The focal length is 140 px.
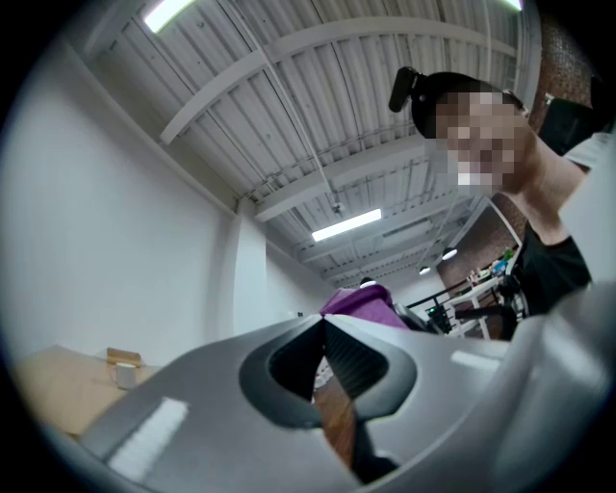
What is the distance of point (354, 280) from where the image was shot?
5203 mm

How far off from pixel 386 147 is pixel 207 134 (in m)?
2.38

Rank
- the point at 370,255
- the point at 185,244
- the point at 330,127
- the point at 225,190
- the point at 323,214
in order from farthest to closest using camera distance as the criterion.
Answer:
1. the point at 370,255
2. the point at 323,214
3. the point at 225,190
4. the point at 330,127
5. the point at 185,244

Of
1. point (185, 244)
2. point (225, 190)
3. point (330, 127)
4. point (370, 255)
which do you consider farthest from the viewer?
point (370, 255)

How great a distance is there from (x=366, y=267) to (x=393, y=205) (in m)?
2.56

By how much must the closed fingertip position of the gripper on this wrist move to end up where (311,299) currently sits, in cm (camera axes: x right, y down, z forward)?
(-13.1, 139.8, 353.7)

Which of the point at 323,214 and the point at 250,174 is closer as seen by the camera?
the point at 250,174

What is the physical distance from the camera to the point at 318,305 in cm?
387.0

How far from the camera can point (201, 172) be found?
1423mm

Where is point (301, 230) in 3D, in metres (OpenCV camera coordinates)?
(-0.317, -0.314, 3.173)

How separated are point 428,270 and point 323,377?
4703mm

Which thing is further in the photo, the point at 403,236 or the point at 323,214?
the point at 403,236

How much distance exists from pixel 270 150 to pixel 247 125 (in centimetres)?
42.8

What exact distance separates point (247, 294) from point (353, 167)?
206.4cm

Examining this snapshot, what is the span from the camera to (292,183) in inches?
83.26

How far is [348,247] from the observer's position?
409.7cm

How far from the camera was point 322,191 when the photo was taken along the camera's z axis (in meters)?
1.98

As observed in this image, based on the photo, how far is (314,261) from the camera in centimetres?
438.9

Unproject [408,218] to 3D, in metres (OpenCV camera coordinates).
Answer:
(2.280, -0.658, 3.190)

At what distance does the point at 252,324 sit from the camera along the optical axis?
4.363 feet

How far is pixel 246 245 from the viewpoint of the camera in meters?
1.74

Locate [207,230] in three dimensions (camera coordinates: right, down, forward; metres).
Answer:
(-1.291, -0.168, 1.479)

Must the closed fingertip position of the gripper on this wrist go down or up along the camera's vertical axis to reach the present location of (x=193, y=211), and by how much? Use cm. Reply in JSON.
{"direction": "up", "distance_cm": 43.9}

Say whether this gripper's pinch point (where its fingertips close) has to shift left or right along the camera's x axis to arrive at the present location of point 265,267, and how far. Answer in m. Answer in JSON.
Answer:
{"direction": "left", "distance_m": 0.719}

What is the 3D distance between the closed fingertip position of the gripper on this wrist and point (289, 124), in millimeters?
2021

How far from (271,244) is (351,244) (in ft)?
5.99
